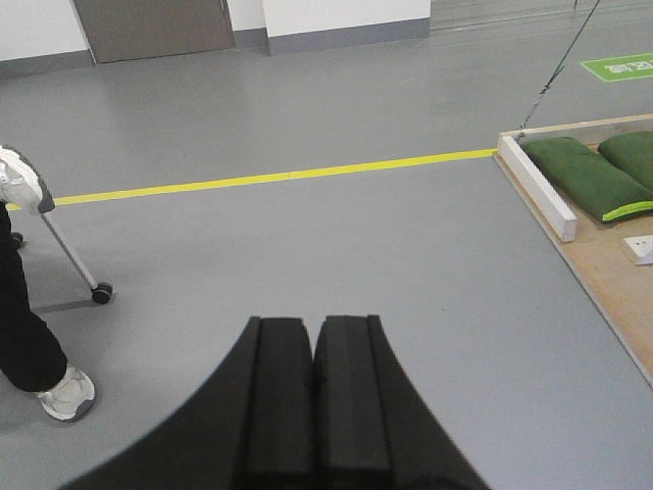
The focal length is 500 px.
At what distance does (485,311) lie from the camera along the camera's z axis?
128.9cm

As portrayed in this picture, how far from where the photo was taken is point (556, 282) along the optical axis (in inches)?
52.73

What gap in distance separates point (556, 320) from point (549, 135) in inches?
32.07

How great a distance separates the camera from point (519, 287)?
1341mm

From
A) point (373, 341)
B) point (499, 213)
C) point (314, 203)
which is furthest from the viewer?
point (314, 203)

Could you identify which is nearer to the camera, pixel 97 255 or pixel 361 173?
pixel 97 255

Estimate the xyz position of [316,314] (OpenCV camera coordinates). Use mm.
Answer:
(7, 246, 1352)

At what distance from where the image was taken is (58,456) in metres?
1.106

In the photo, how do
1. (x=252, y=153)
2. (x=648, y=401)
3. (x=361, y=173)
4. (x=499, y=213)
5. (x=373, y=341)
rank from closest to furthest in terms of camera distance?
(x=373, y=341) < (x=648, y=401) < (x=499, y=213) < (x=361, y=173) < (x=252, y=153)

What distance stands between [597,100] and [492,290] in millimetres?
1320

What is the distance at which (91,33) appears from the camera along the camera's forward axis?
3.280m

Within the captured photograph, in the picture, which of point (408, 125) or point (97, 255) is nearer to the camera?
point (97, 255)

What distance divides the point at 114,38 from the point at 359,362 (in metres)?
3.663

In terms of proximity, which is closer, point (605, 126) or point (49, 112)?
point (605, 126)

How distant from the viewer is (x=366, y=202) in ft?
5.717

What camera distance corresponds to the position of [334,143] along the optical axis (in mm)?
2132

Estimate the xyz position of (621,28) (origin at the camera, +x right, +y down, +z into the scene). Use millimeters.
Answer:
(1697, -1076, 2803)

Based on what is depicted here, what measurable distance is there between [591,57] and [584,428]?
2126 millimetres

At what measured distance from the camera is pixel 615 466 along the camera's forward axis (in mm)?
950

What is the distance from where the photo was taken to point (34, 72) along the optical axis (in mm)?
3418

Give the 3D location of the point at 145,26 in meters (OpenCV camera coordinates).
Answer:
(-1.082, -1.263, 3.266)

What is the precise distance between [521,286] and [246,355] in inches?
53.66

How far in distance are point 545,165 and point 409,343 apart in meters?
0.830
